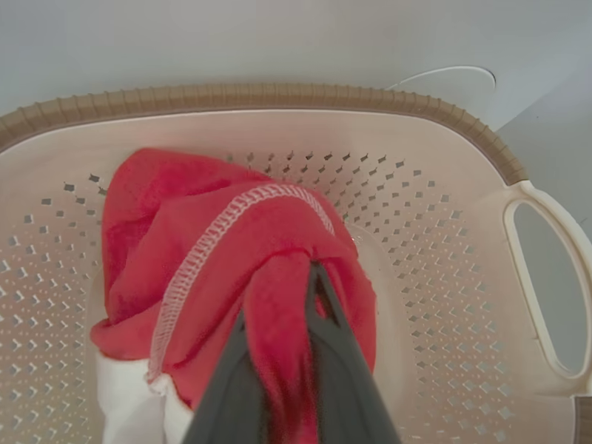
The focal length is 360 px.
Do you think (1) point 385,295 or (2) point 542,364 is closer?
(2) point 542,364

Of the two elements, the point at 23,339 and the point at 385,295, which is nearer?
the point at 23,339

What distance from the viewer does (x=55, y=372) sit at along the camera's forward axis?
222 millimetres

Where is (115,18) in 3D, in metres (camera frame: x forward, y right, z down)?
(0.181, -0.089, -0.100)

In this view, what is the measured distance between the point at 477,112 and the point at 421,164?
0.079 meters

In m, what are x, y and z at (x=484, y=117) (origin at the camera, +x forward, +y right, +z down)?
(0.288, 0.151, -0.084)

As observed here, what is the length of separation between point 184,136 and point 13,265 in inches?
4.73

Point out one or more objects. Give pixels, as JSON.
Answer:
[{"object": "red cloth", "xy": [185, 240]}]

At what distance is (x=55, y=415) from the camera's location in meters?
0.210

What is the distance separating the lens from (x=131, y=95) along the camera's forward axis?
20.0 cm

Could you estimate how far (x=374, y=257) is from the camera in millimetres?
329

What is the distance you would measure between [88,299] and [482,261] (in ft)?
0.899

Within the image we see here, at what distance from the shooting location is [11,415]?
0.178m

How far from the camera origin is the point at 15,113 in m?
0.171

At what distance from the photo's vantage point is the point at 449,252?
257 millimetres

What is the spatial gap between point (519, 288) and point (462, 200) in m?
0.066

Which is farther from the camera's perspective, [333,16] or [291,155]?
[291,155]

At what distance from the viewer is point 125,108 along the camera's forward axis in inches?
7.94
